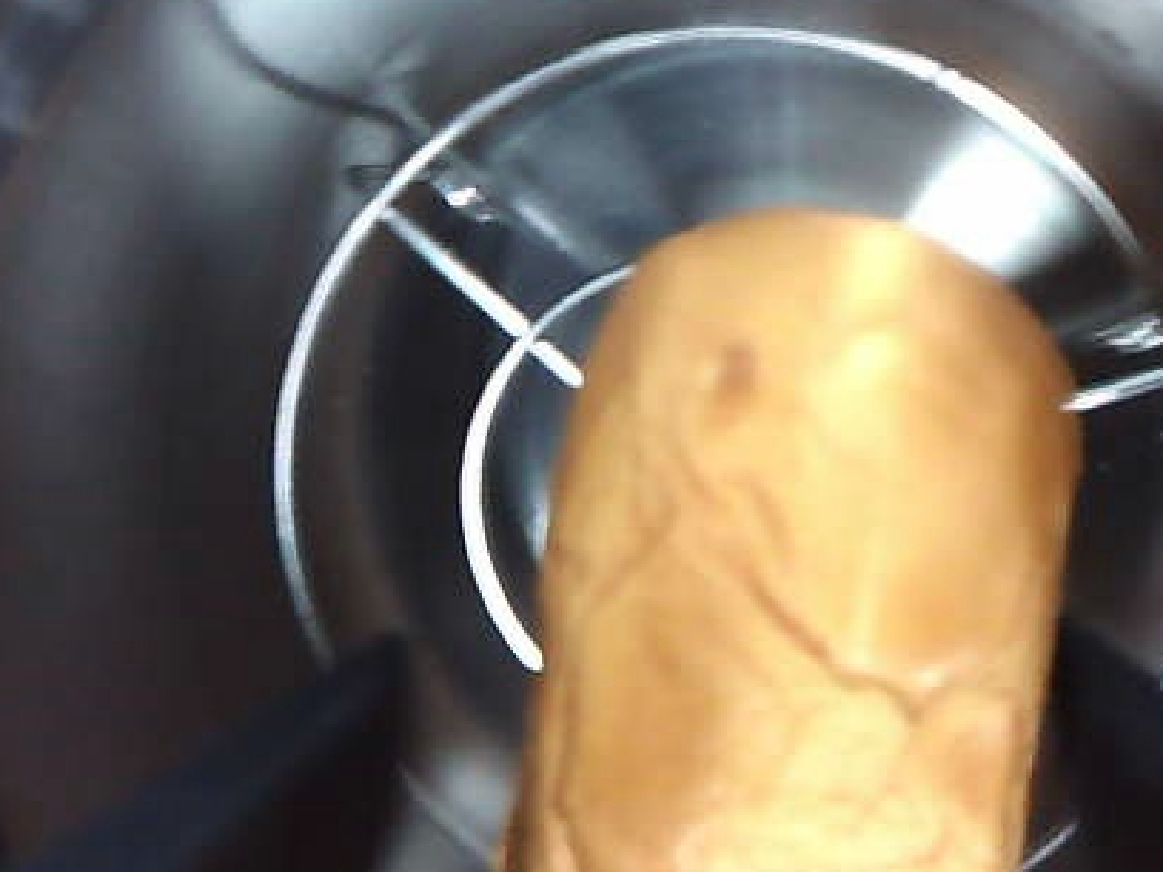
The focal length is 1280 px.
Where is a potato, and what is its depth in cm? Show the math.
Position in the image: (793, 654)
Edges: (544, 613), (1047, 697)
Size in pixels = sqrt((1047 - 544)^2 + (697 - 613)^2) = 510 px
Physical size: about 4.3 cm
Depth = focal length * physical size / size in pixels = 1280 * 4.3 / 510 = 10.8 cm
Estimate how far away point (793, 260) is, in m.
0.105
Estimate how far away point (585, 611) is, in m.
0.105
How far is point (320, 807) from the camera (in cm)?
10.1
